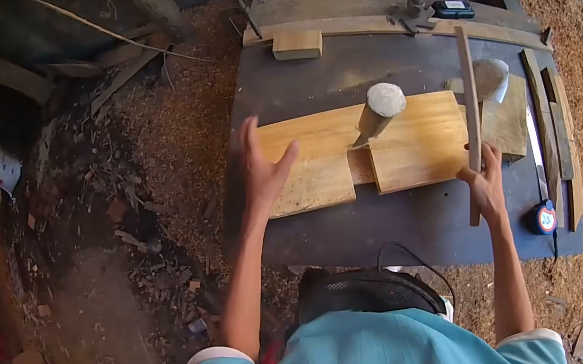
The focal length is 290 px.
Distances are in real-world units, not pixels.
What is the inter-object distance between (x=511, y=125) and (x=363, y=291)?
0.428 metres

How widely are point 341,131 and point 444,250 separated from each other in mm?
286

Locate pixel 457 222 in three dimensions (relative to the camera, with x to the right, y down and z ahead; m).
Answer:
(0.308, 0.075, 0.475)

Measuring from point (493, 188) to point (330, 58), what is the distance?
1.363 ft

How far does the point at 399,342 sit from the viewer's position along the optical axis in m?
0.270

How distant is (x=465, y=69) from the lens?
1.101ft

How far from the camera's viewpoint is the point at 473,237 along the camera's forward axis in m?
0.463

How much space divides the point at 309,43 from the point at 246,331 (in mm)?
533

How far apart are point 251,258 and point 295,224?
0.161 metres

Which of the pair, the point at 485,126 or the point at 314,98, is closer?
the point at 485,126

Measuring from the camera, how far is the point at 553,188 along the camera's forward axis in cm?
42.5

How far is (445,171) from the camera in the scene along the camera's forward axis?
452 mm

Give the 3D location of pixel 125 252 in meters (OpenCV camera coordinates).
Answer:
(-0.959, 0.378, 1.422)

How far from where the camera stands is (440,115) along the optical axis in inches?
18.20

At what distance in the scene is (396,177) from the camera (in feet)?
1.505

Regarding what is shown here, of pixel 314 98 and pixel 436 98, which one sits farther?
pixel 314 98

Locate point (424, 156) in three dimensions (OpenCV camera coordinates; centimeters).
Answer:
(22.5, -4.5, 45.6)

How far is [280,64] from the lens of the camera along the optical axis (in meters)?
0.595

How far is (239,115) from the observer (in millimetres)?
585

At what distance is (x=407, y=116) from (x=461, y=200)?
0.193 meters
